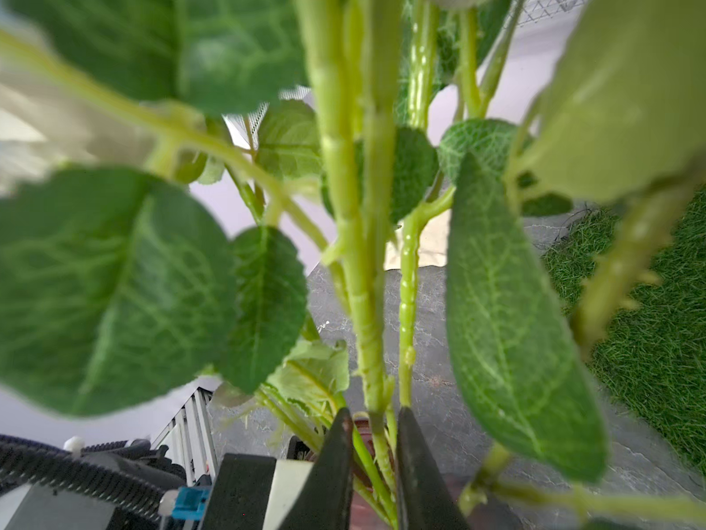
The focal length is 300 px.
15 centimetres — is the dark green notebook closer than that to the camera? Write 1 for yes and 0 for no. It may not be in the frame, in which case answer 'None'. None
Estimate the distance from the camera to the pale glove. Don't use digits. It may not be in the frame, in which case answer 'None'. None
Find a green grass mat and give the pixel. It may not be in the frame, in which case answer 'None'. (701, 298)
